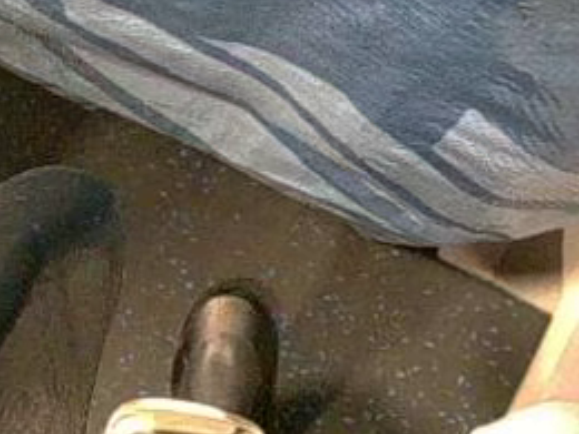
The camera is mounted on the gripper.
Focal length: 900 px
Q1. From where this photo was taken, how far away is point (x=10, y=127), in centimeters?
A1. The camera is 62.5 centimeters from point (x=10, y=127).

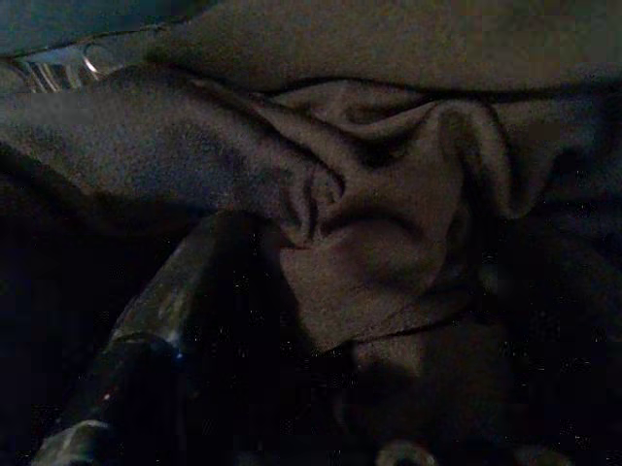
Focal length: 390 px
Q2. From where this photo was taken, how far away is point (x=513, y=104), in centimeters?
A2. The camera is 7.1 centimeters from point (x=513, y=104).

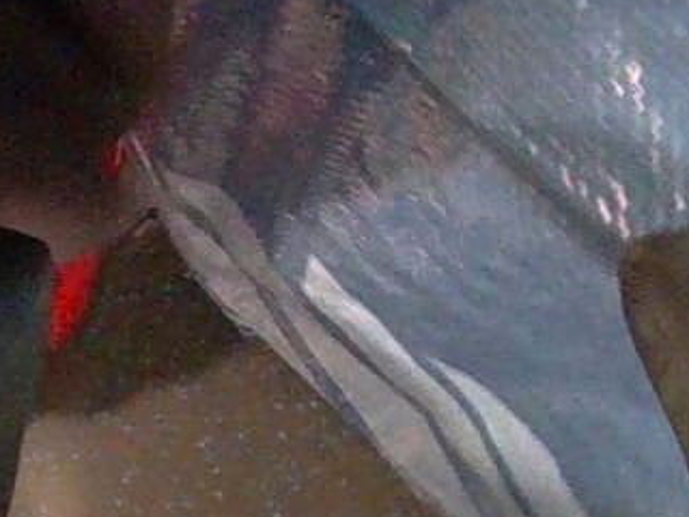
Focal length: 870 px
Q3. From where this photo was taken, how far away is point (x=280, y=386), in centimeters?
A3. The camera is 62.5 centimeters from point (x=280, y=386).

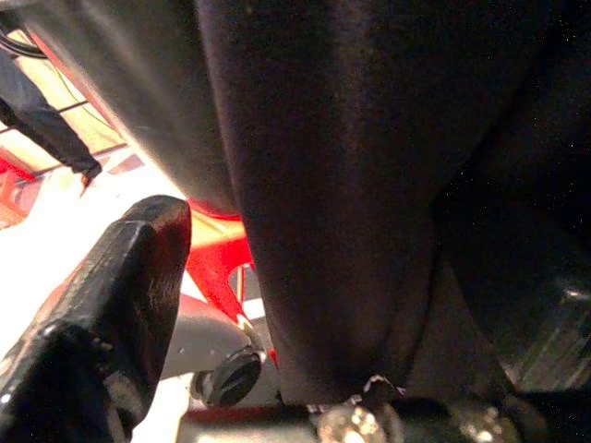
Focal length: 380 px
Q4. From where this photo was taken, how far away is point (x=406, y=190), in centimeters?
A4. The camera is 7.6 centimeters from point (x=406, y=190).

